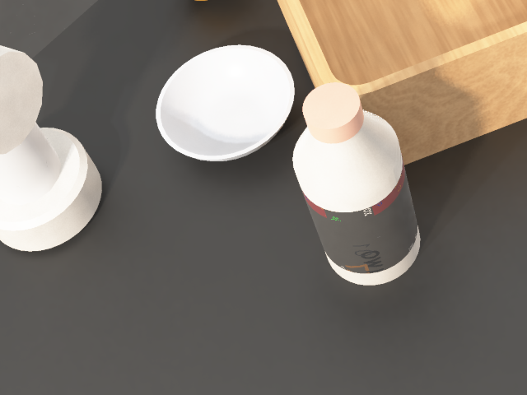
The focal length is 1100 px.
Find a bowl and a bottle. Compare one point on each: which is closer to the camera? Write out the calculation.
Bowl: at (226, 103), depth ≈ 76.5 cm
Bottle: at (356, 187), depth ≈ 58.3 cm
Comparison: 58.3 < 76.5
Closer to the camera: bottle
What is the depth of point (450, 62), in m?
0.64
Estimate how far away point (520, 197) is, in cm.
67.6
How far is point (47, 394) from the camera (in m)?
0.68
